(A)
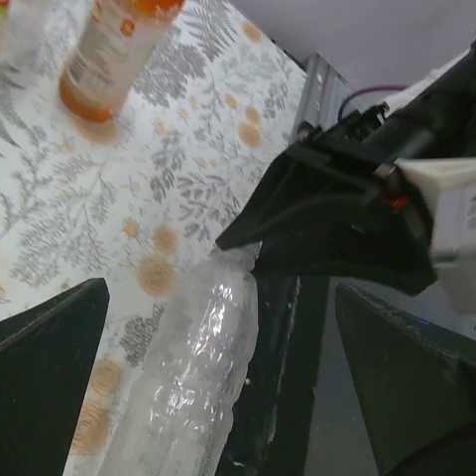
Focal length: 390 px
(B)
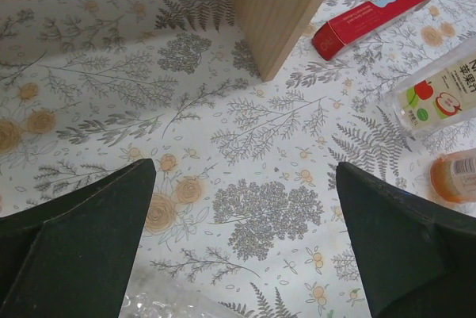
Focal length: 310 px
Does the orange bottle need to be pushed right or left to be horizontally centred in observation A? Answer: right
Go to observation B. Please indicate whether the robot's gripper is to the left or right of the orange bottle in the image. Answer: left
